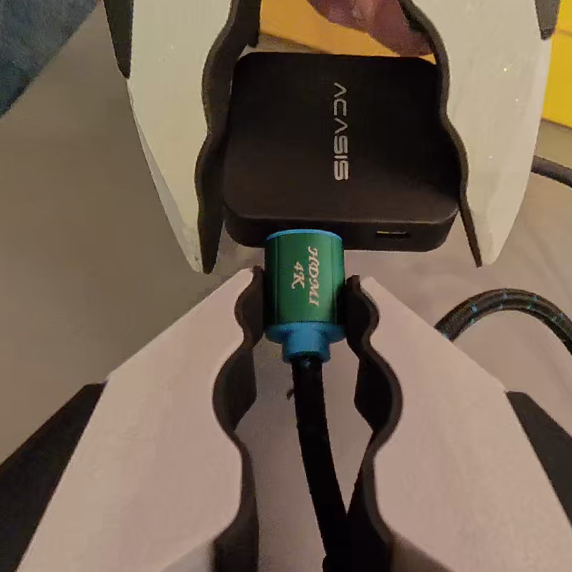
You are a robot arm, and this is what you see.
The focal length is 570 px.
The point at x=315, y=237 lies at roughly 0.139m from the camera.
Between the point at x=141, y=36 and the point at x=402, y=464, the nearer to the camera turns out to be the point at x=402, y=464.
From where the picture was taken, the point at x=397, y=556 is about 0.066m away.
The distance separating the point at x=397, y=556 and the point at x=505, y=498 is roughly 0.017m.
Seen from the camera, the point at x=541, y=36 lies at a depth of 0.130m.
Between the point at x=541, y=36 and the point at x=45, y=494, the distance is 0.134m.
